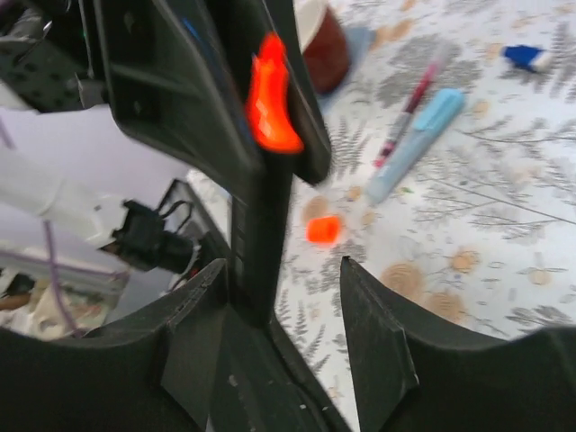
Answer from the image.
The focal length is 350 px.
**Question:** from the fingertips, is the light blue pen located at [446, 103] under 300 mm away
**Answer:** Yes

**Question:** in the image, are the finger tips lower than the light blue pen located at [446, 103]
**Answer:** Yes

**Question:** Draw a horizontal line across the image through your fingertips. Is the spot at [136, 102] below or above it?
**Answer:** Above

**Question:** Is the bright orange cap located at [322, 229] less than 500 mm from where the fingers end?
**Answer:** Yes

